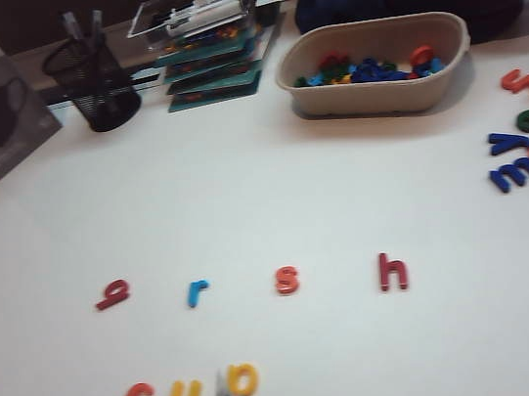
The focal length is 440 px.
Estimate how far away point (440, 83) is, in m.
0.409
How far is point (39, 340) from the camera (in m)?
0.420
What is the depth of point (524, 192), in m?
0.352
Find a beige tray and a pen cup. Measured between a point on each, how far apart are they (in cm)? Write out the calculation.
Beige tray: at (387, 38), depth ≈ 48.6 cm
Pen cup: at (85, 68), depth ≈ 56.5 cm
Offset in the image plane ≈ 36.2 cm
Depth offset = 56.5 - 48.6 = 7.9 cm
Total distance = √(offset in the image plane² + depth offset²) = √(36.2² + 7.9²) = 37.1 cm
